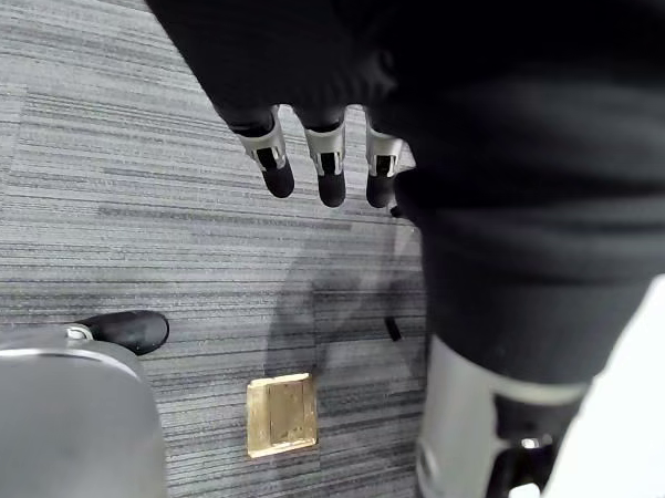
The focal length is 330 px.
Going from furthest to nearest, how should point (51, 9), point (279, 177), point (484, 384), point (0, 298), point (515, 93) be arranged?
point (51, 9)
point (0, 298)
point (279, 177)
point (484, 384)
point (515, 93)

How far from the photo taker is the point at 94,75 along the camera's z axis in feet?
1.94

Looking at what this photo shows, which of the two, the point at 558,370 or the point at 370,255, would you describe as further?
the point at 370,255

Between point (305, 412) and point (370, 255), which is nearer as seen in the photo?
point (305, 412)

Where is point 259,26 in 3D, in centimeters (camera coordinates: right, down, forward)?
(-1.3, -4.0, 6.1)

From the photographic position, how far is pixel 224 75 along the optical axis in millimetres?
74

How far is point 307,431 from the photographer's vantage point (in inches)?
22.97

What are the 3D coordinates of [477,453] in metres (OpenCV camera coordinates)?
(0.035, 0.049, 0.079)

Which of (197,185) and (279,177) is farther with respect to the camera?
(197,185)

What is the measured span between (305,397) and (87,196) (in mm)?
494

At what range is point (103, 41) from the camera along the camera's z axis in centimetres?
61.0

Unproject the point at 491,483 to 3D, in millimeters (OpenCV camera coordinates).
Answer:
(38, 56, 79)

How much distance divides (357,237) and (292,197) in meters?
0.16

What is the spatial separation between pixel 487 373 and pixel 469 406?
0.034 ft

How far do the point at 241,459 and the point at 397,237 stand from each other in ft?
1.66

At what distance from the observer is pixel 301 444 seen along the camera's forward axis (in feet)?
1.89

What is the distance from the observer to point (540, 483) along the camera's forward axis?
0.256 feet

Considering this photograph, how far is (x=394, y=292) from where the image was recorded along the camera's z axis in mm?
700

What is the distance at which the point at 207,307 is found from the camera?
1.875 feet

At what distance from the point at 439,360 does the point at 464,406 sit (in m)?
0.01

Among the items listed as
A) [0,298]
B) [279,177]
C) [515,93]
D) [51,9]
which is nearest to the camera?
[515,93]

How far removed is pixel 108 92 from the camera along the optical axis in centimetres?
59.3

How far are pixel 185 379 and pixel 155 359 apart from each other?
0.06 m
